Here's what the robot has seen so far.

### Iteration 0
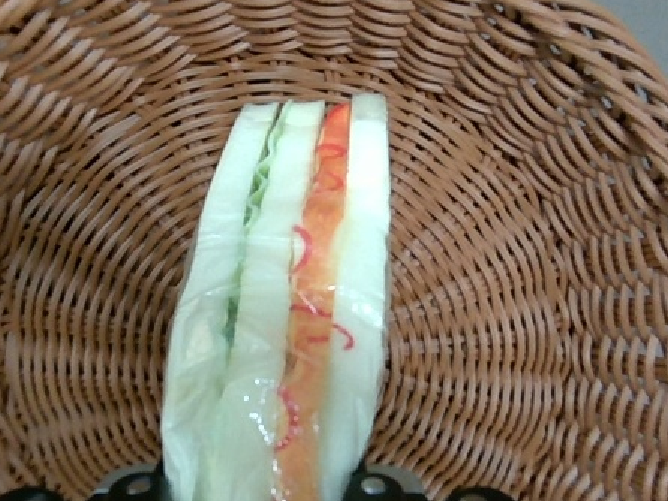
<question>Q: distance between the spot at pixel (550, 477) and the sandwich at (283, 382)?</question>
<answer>5.6 in</answer>
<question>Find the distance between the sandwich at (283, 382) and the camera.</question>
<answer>5.3 in</answer>
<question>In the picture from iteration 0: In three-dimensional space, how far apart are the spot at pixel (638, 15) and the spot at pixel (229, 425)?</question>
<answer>8.6 in</answer>
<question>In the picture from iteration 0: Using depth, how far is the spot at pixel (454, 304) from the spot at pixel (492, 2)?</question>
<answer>4.2 in</answer>

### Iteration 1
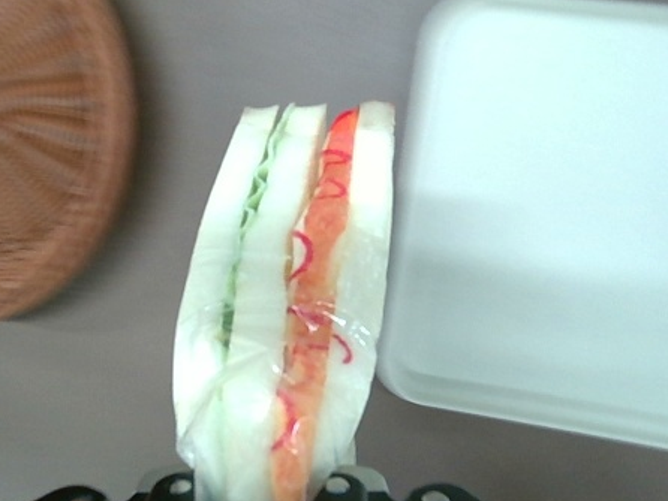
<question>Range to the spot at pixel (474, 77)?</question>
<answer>14.2 in</answer>
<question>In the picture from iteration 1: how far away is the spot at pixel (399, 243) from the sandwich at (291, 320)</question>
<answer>10.4 in</answer>
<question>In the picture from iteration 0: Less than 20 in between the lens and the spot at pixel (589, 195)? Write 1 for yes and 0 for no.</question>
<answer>1</answer>
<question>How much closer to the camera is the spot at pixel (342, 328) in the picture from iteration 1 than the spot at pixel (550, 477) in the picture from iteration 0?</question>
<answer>3.7 in</answer>
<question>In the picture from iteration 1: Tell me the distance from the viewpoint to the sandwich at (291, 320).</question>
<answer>5.0 in</answer>
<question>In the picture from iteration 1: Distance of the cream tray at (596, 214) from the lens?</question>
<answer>14.4 in</answer>
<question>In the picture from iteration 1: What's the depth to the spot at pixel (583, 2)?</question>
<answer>13.5 in</answer>
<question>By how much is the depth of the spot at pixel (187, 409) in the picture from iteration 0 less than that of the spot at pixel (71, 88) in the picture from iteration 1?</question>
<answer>9.9 in</answer>
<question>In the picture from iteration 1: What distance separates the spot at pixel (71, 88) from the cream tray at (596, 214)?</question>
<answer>13.8 in</answer>
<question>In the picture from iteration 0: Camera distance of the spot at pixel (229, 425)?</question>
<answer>5.0 in</answer>
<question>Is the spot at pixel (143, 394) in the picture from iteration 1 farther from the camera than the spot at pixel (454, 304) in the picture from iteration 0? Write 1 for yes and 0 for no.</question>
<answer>1</answer>
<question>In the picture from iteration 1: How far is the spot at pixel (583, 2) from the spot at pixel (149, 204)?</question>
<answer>12.0 in</answer>
